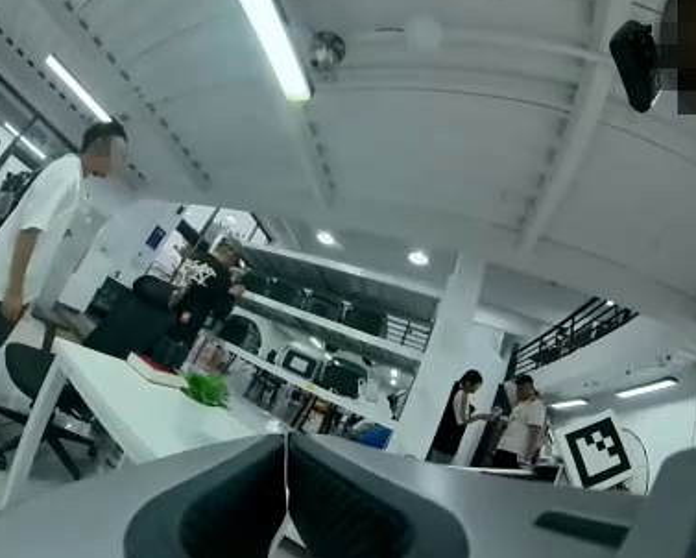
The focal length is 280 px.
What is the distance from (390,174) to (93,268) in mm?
5141

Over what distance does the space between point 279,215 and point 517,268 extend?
291.1 cm

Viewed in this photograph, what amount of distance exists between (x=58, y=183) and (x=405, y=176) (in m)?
2.691

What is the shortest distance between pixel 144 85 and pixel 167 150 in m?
0.971

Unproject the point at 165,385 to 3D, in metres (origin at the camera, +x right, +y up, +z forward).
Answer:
(-0.727, -0.433, 0.927)

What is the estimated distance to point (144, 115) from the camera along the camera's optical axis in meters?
2.740

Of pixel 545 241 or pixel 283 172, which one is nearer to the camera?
pixel 545 241

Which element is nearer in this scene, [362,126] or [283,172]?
[362,126]

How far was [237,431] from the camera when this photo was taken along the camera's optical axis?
892mm

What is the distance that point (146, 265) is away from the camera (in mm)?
4814

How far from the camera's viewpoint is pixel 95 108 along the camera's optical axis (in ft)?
7.589

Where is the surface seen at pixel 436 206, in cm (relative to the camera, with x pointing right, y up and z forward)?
(93.0, 75.5, 292.0)

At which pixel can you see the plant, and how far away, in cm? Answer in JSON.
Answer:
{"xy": [204, 387], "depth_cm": 61.3}

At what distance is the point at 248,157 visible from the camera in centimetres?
319.6

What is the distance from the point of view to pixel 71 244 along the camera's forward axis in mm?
3128

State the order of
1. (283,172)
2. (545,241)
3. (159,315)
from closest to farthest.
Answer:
(159,315) → (545,241) → (283,172)

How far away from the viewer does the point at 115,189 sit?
390.3 centimetres

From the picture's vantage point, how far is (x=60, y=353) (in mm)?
614
